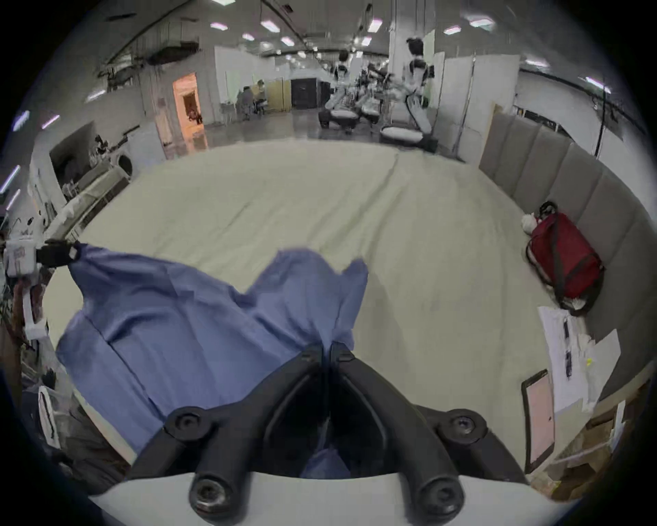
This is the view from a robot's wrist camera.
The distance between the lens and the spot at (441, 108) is 235.7 cm.
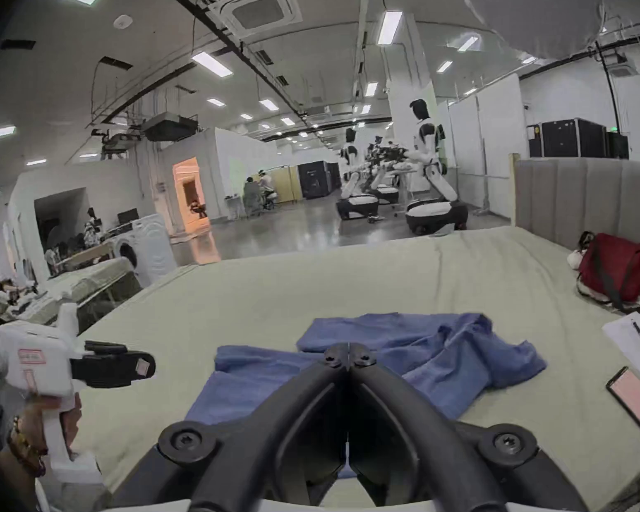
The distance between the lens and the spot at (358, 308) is 58.5 cm.
